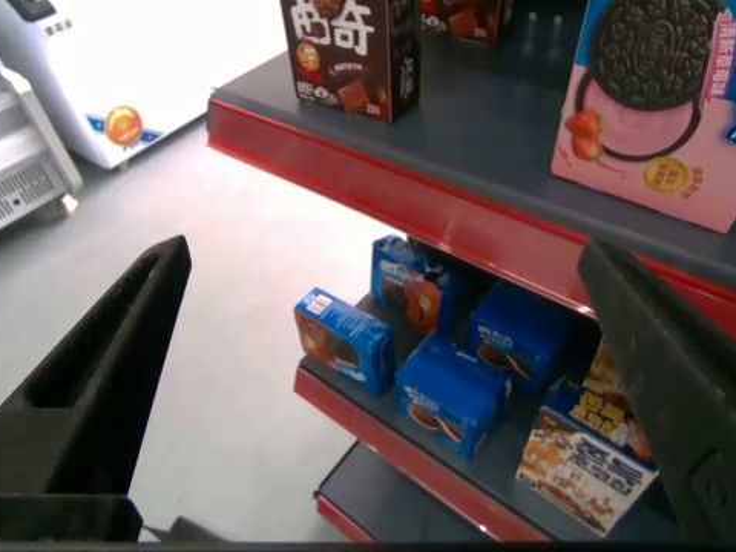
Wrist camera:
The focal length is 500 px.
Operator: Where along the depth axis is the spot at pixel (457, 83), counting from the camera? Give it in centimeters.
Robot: 40 centimeters
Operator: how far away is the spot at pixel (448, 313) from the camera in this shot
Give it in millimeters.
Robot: 690 millimeters
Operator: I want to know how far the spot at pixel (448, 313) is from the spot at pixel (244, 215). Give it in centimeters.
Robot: 116 centimeters
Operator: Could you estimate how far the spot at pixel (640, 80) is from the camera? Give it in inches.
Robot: 10 inches
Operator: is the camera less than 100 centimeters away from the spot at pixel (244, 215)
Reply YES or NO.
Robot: NO
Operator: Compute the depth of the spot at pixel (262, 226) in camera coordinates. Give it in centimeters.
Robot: 165 centimeters
